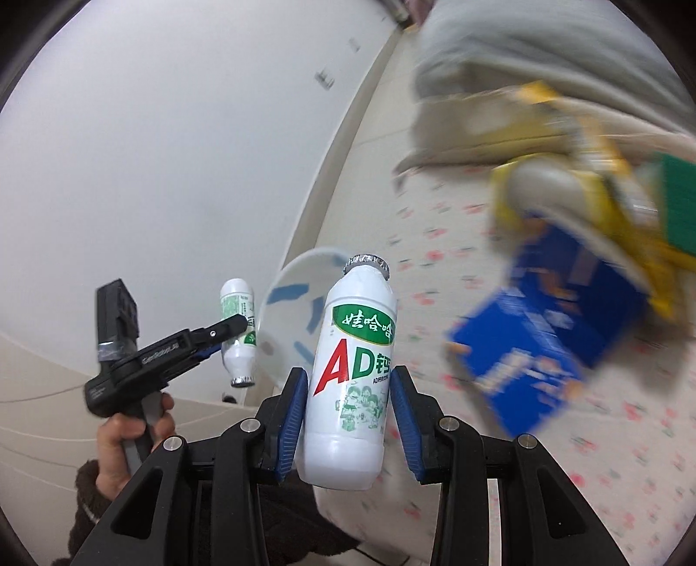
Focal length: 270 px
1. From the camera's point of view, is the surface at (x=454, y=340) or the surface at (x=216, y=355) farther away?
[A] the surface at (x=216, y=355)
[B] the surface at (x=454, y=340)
[A]
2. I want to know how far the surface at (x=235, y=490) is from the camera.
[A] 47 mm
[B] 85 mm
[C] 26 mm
[A]
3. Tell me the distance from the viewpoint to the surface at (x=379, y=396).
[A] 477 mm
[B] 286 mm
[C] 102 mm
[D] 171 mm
[C]
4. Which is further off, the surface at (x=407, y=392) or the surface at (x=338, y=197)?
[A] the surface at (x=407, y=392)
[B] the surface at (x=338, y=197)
[B]
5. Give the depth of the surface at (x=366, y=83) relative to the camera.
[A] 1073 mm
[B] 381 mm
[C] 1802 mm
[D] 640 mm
[A]
